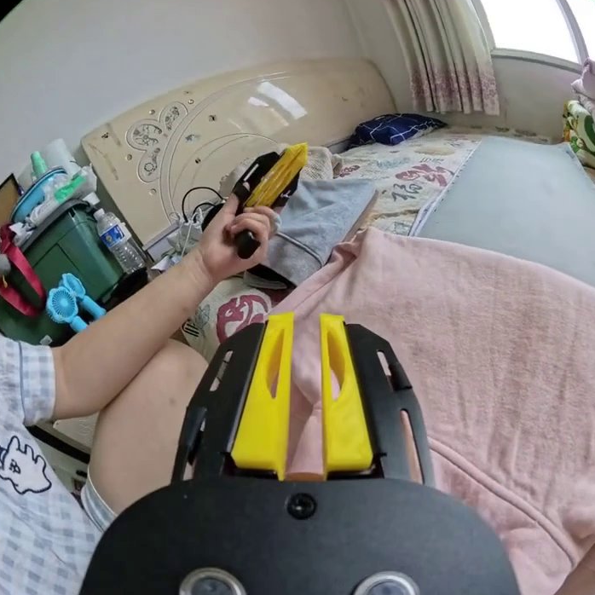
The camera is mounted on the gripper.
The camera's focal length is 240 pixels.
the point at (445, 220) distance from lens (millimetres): 508
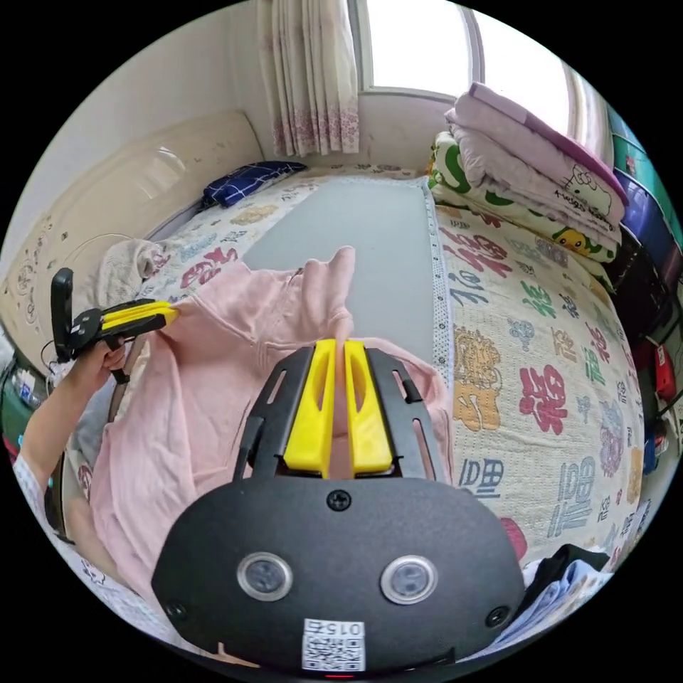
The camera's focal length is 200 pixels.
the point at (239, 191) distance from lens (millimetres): 906
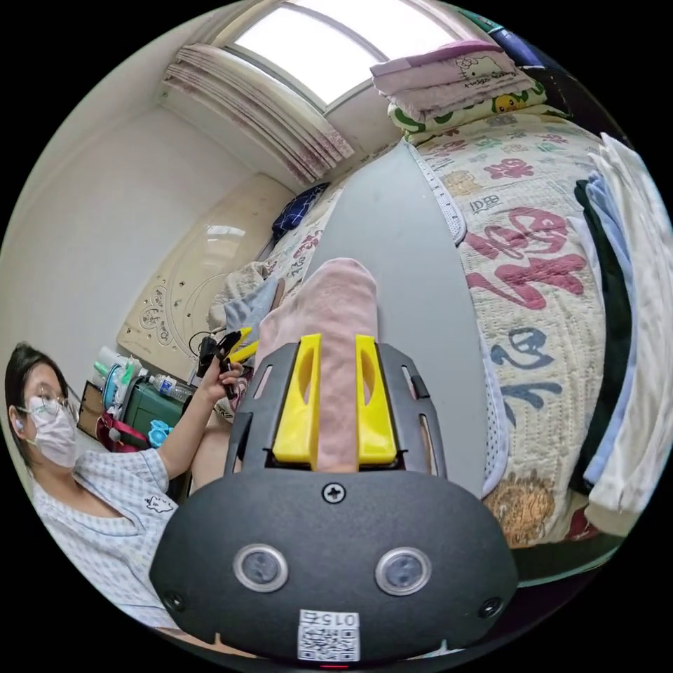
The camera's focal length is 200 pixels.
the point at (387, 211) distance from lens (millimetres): 581
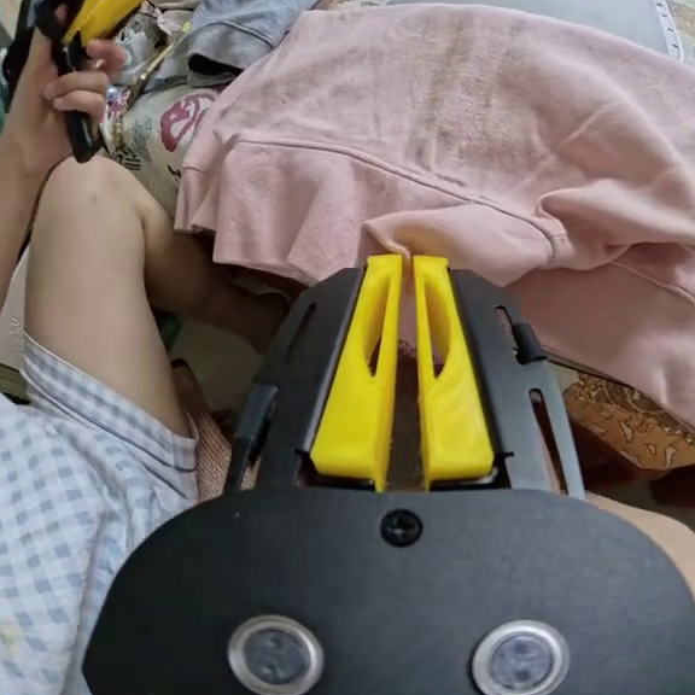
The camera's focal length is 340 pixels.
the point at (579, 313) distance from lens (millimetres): 236
